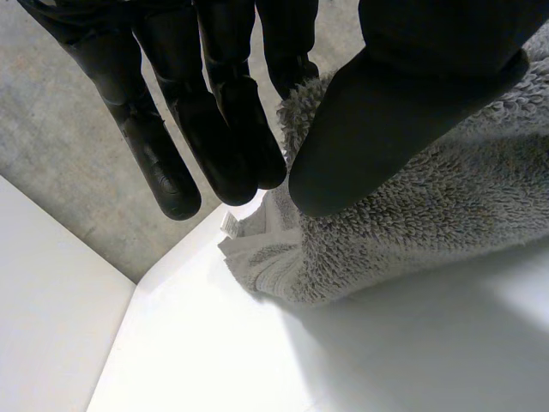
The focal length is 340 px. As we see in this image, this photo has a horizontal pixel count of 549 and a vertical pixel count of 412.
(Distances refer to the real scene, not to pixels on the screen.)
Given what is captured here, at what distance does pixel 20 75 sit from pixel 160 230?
359 millimetres

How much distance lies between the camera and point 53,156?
2.013ft

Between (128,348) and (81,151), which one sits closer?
(128,348)

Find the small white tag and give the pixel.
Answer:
[231, 223]

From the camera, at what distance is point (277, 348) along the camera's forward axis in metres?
0.234

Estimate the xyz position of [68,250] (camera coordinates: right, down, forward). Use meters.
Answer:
(-0.370, 0.074, 0.597)

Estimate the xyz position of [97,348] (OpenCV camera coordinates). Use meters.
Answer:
(-0.258, 0.203, 0.484)

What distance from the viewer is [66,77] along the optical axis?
0.582m

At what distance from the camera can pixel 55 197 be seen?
0.634m

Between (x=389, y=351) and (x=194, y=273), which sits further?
(x=194, y=273)

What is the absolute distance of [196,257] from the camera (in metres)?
0.537

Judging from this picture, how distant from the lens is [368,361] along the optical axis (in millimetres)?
174

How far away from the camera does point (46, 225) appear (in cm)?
60.0

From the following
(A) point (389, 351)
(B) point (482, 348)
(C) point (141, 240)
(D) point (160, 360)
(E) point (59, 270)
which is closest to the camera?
(B) point (482, 348)

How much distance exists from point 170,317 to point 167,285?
113 mm

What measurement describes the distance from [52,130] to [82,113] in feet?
0.203

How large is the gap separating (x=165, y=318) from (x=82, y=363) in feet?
0.444

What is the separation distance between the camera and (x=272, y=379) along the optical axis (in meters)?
0.215
